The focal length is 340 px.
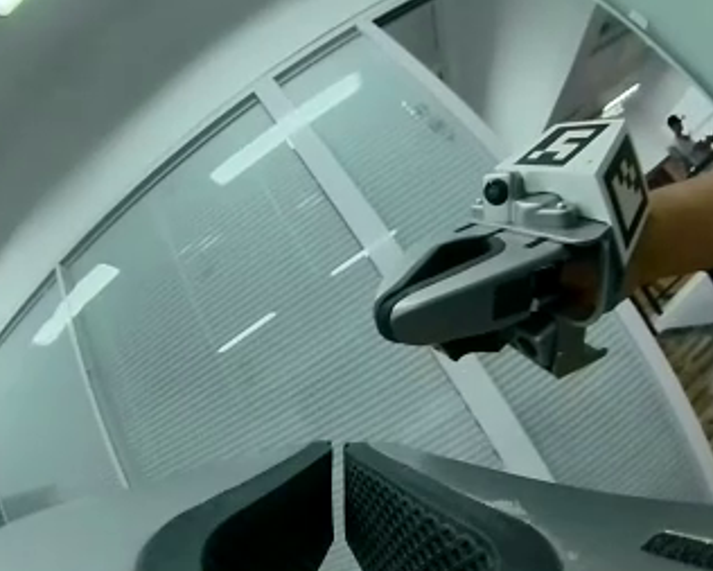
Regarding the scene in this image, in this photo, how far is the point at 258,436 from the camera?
1020 mm

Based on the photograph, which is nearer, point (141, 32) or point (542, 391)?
point (542, 391)

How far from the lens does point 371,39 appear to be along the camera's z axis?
118.4 cm

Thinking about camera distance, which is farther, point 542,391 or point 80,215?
point 80,215

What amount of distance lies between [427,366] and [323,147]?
0.799 meters

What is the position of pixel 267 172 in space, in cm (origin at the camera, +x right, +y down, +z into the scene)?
(-31.9, -41.0, 116.6)

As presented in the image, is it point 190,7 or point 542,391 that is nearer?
point 542,391

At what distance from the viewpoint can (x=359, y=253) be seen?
104.9cm

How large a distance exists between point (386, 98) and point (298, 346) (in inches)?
35.84

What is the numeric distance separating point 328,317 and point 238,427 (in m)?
0.481

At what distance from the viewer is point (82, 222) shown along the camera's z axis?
4.364ft

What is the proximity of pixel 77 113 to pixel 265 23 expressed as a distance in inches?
45.68

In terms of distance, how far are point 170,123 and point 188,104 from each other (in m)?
0.116

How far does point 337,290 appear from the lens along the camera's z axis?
1046 mm

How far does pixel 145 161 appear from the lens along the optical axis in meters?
1.304

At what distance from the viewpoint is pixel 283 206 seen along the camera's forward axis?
44.49 inches

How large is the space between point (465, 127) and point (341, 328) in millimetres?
769

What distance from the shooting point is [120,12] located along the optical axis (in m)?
1.320

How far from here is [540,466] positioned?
0.835 m

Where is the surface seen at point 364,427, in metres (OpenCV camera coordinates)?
(0.027, 0.418, 0.962)

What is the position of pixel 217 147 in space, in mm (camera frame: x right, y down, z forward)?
(-550, -554, 1236)
